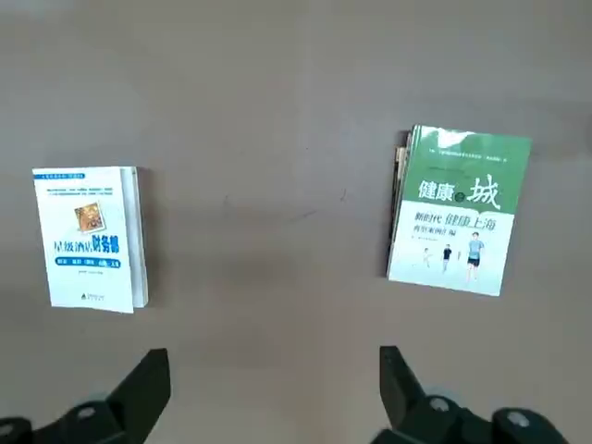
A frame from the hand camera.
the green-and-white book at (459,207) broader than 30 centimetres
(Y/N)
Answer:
N
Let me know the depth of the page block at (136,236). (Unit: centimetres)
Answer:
60 centimetres
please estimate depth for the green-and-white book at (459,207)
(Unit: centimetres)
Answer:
54 centimetres
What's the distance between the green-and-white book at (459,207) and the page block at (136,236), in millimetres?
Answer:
521 millimetres
